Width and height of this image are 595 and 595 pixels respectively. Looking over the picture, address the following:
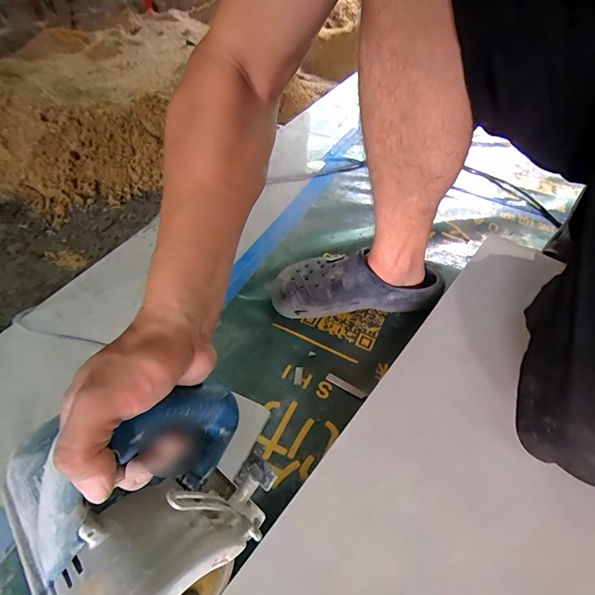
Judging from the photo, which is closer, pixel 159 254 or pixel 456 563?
pixel 159 254

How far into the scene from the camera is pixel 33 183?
2.665 ft

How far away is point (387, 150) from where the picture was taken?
0.343 meters

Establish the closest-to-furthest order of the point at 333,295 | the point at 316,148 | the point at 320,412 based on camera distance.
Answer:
the point at 320,412 < the point at 333,295 < the point at 316,148

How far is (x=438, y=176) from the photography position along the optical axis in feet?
1.116

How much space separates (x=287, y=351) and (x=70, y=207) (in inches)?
25.85

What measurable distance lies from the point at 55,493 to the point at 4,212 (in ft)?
2.772

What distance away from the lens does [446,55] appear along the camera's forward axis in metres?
0.253

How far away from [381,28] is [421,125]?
0.082 meters

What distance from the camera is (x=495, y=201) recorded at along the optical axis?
2.523ft

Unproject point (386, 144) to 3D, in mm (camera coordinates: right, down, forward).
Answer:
(87, -150, 338)

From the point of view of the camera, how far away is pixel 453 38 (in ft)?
0.795

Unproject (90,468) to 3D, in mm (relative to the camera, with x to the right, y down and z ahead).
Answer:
(-110, 90, 182)

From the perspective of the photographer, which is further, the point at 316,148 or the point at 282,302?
the point at 316,148

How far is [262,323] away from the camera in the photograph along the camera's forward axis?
1.692 ft

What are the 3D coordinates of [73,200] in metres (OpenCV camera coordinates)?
(-0.522, -0.225, 0.801)

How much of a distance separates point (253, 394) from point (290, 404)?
50mm

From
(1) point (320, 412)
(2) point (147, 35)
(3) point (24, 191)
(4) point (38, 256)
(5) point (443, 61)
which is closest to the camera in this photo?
(5) point (443, 61)

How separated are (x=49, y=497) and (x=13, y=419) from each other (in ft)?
0.941

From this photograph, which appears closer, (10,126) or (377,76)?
(377,76)

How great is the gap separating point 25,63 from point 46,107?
403mm

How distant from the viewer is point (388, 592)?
0.971 feet

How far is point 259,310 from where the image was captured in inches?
20.88
